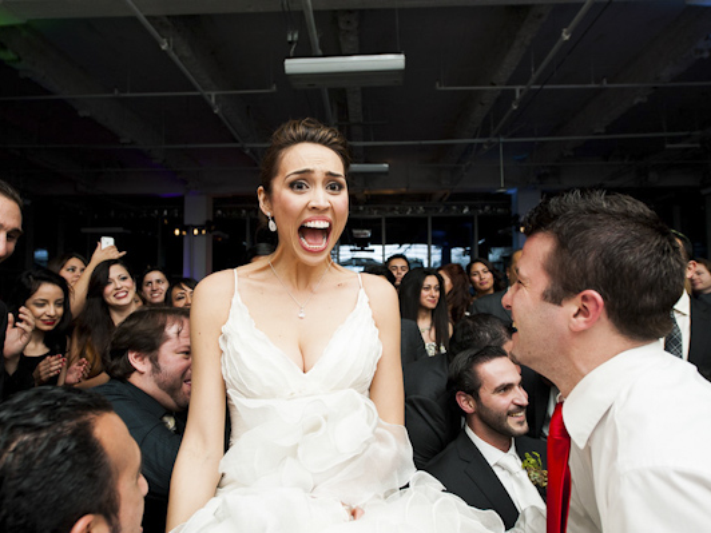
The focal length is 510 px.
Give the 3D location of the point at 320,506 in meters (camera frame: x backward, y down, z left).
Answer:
(-1.12, 0.53, 0.08)

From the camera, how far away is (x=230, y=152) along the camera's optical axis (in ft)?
35.5

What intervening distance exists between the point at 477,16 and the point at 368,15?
4.04 ft

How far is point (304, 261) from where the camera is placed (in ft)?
4.66

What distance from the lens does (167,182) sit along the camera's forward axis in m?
12.0

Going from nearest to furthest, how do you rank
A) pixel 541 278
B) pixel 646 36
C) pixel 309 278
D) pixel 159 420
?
pixel 541 278 < pixel 309 278 < pixel 159 420 < pixel 646 36

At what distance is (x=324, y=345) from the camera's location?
1.41 metres

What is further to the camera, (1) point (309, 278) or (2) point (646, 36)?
(2) point (646, 36)

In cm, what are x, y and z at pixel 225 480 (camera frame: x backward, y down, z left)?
(-128, 54, 33)

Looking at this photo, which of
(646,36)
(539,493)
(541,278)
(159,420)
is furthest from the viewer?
(646,36)

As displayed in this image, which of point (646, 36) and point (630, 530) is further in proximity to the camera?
point (646, 36)

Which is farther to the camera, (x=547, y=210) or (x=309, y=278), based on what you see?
(x=309, y=278)

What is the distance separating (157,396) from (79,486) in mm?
1306

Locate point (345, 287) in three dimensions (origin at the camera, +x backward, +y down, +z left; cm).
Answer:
(-152, 6, 3)

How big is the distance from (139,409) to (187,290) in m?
2.58

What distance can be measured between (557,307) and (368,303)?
556 mm

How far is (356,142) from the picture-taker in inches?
335

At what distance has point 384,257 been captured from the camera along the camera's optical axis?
13.8 m

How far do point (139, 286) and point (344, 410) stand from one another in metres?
4.19

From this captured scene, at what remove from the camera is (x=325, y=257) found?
145 cm

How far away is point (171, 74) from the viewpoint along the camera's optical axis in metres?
7.06

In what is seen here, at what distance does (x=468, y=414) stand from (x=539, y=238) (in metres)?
1.45

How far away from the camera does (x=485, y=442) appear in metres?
2.34
